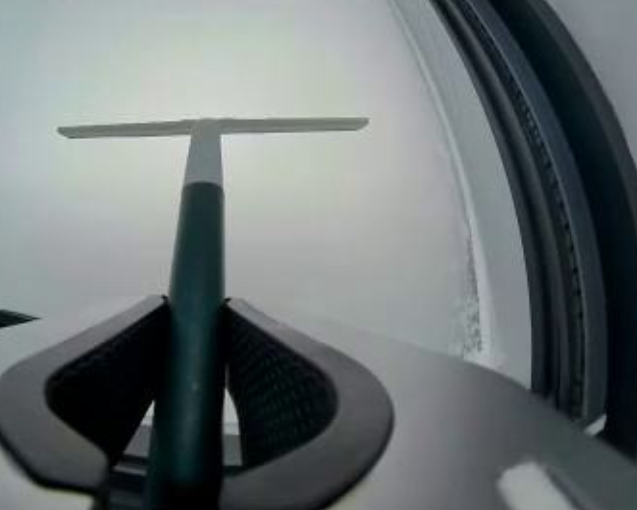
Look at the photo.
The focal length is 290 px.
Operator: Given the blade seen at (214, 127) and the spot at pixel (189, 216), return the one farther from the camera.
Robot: the blade seen at (214, 127)
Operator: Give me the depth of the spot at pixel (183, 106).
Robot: about 8 inches
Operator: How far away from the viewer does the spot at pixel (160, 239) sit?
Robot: about 7 inches
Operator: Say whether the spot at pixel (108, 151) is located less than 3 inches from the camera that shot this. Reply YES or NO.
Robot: NO
